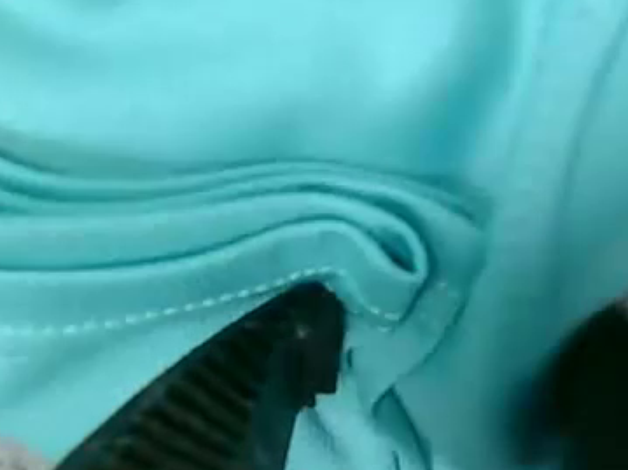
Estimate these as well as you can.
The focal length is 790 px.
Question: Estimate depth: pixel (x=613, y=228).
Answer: 0.105 m

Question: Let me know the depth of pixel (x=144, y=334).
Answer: 0.128 m

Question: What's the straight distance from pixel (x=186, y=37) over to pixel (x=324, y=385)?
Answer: 0.054 m

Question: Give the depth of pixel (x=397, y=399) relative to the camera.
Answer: 0.127 m

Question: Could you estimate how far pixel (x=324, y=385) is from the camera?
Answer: 0.121 m

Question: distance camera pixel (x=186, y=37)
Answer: 0.105 m

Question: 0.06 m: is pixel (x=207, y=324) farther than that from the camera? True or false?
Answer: True

